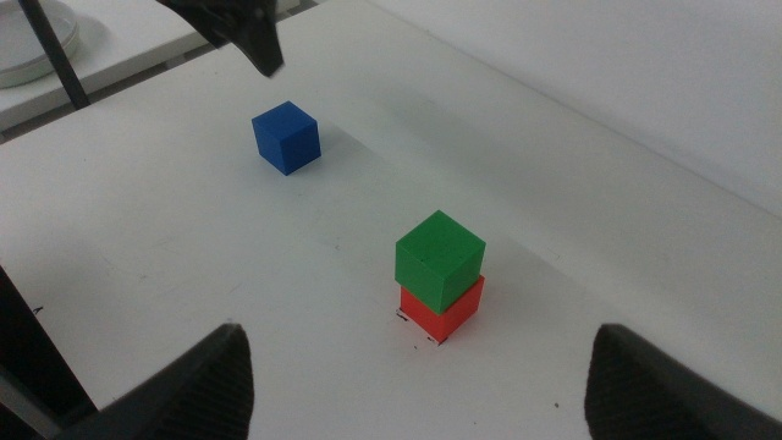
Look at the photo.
Would the gripper still be short of the green cube at (441, 249) after advancing 60 centimeters in the direction it points? Write 1 for yes and 0 for no. 0
How far must I translate sideways so my jaws align with the green cube at (441, 249)? [cm] No need to be exact. Leave out the unit. Positive means right. 3
